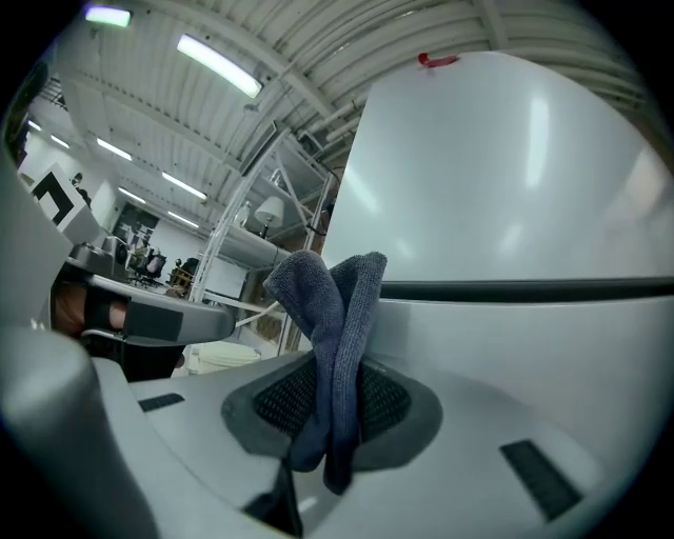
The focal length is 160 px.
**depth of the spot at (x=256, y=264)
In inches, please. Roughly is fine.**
It's 62 in away.

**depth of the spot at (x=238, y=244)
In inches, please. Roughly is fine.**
The camera is 43 in from the spot at (x=238, y=244).

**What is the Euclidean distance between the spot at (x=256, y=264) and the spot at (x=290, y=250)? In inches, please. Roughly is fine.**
That's roughly 16 in.

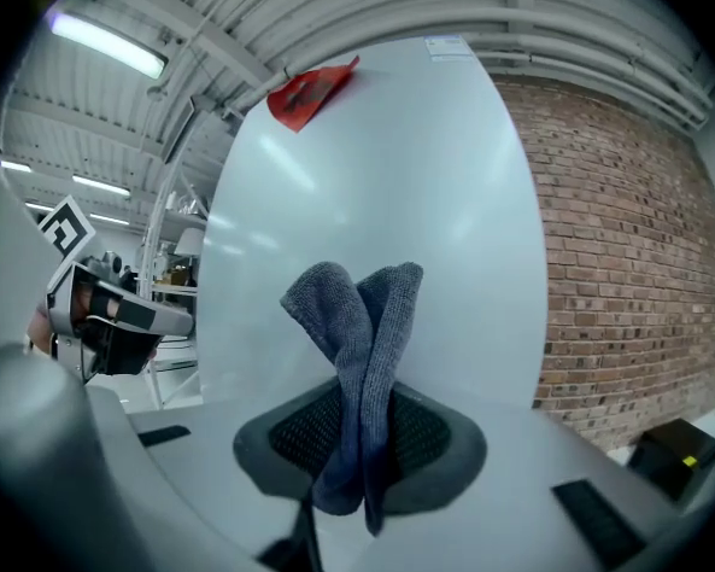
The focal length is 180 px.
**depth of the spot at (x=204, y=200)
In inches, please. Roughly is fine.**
It's 39 in away.

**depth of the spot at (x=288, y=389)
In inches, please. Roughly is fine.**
The camera is 7 in from the spot at (x=288, y=389).

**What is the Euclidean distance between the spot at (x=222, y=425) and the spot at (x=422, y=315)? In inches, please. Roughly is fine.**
That's roughly 17 in.

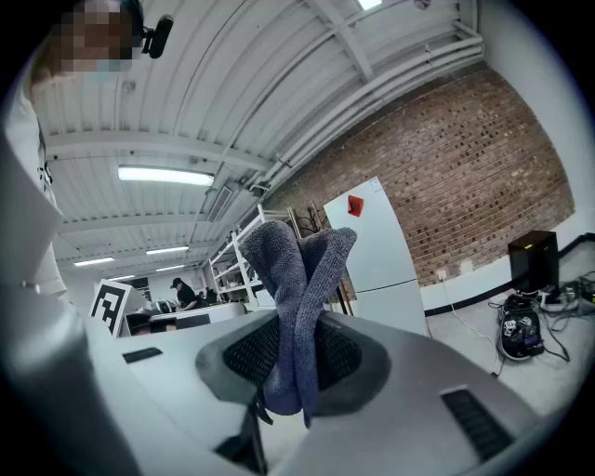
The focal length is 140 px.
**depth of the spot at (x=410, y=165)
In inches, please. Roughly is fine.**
It's 47 in away.

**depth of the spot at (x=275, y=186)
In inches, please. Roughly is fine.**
The camera is 100 in from the spot at (x=275, y=186).

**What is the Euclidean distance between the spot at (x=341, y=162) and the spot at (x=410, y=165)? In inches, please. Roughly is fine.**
That's roughly 34 in.

